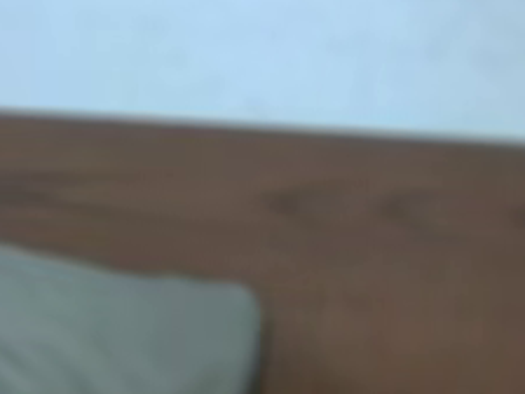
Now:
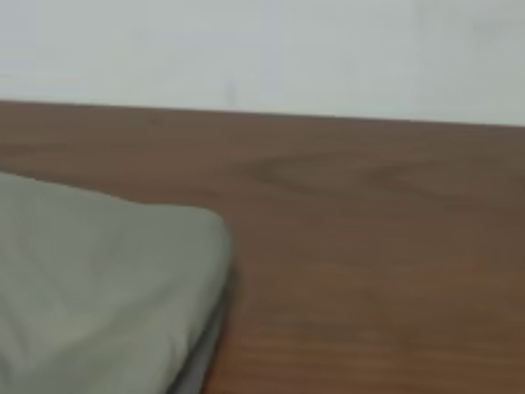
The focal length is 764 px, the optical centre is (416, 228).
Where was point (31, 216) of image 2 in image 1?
[100, 307]
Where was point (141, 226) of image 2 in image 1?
[188, 310]
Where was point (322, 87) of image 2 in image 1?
[339, 105]
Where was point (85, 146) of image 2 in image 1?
[129, 172]
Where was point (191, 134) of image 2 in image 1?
[221, 156]
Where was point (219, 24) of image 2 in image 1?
[245, 52]
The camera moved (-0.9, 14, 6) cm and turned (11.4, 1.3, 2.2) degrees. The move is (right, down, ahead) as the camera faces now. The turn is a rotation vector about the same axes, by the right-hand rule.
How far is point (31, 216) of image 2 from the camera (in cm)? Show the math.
Same point in image 1: (100, 307)
Lens distortion: small
Corrected for the turn = (100, 307) rotated by (-11.4, -1.3, -2.2) degrees = (72, 481)
Disparity in y = 481 - 216 = 265 px
Pixels from centre = 481 - 228 = 253 px
Depth = (focal length * move down - pixels from centre * move ahead) / disparity = (764 * 14 - 253 * 6) / 265 = (10696 - 1518) / 265 = 9178 / 265 = 34.6 cm
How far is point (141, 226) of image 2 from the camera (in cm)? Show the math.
Same point in image 1: (188, 310)
Lens distortion: small
Corrected for the turn = (188, 310) rotated by (-11.4, -1.3, -2.2) degrees = (165, 480)
Disparity in y = 480 - 226 = 254 px
Pixels from centre = 480 - 228 = 252 px
Depth = (focal length * move down - pixels from centre * move ahead) / disparity = (764 * 14 - 252 * 6) / 254 = (10696 - 1512) / 254 = 9184 / 254 = 36.2 cm
